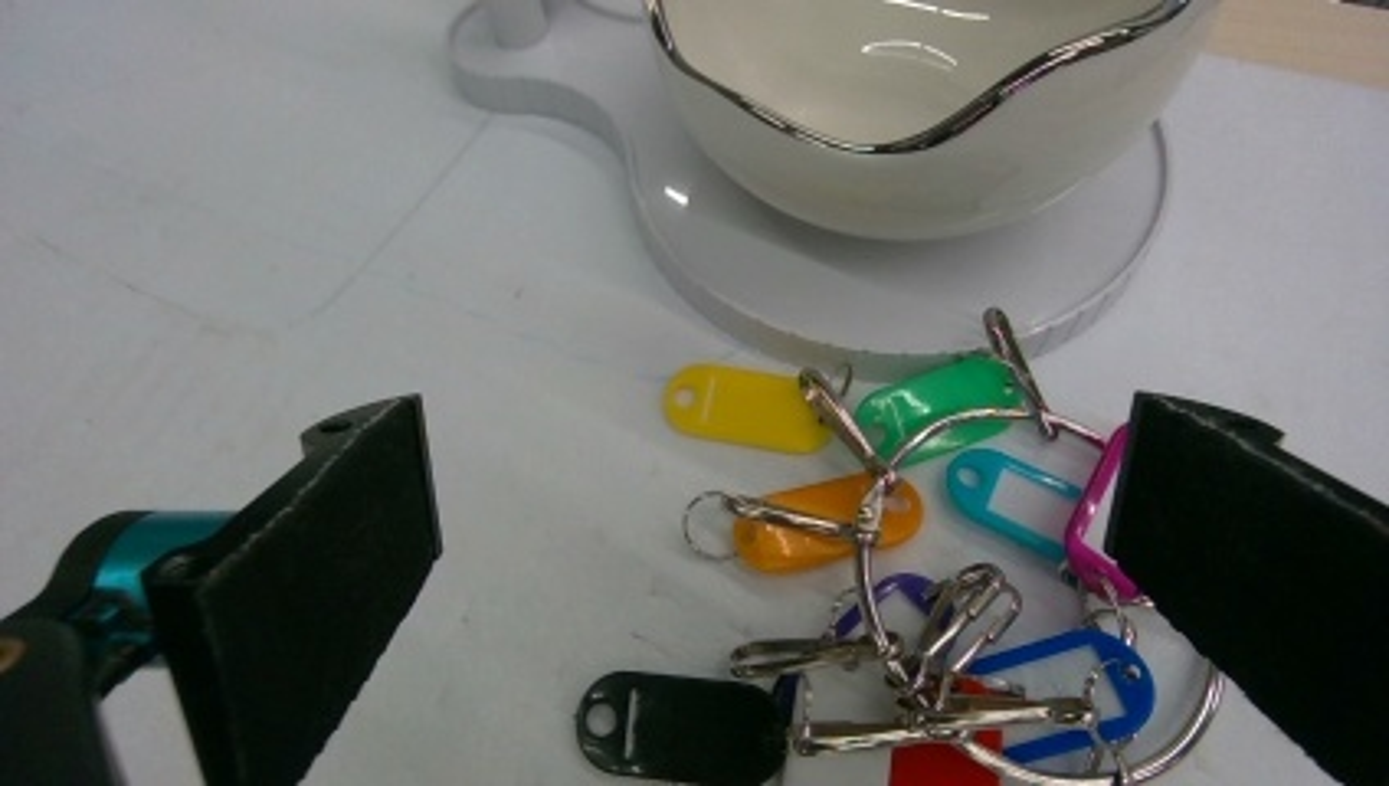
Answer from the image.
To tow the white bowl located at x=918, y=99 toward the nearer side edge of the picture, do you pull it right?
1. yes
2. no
1

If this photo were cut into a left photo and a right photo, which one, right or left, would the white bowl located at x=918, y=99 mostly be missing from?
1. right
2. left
2

